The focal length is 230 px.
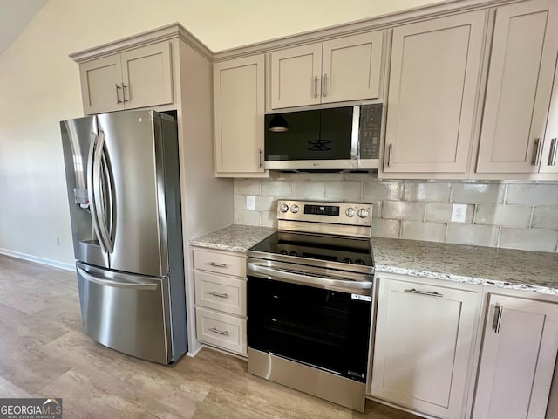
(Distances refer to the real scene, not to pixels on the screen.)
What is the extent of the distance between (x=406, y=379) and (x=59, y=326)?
9.74 ft

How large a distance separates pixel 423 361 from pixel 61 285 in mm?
3986

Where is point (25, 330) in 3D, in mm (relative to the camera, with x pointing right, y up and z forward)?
(-2343, -1117, 2150)

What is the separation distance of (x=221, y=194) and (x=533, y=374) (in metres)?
2.22

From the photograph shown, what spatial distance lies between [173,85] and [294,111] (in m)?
0.85

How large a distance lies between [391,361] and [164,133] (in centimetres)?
198

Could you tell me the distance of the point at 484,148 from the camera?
1331mm

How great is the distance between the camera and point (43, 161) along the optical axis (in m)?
3.25

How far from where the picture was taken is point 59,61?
2.94 metres

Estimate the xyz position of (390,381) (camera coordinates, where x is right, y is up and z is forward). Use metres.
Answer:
(0.66, -1.02, 1.38)

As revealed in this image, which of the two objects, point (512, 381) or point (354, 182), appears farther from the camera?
point (354, 182)

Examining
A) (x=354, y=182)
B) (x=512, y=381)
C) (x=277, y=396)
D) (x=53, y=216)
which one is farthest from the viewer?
(x=53, y=216)

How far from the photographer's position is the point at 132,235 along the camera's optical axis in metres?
1.60

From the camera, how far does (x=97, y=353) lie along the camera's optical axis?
1.88 m

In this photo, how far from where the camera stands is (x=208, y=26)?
2.24 meters

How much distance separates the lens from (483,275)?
45.6 inches

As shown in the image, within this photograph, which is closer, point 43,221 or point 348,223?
point 348,223

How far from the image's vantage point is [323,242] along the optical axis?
1.76m

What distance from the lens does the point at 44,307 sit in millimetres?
2518

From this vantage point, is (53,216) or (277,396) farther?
(53,216)

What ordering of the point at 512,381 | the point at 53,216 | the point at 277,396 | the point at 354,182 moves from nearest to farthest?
the point at 512,381
the point at 277,396
the point at 354,182
the point at 53,216

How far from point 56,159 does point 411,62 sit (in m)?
4.21

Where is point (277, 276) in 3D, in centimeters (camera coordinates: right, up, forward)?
(-1, -42, 146)
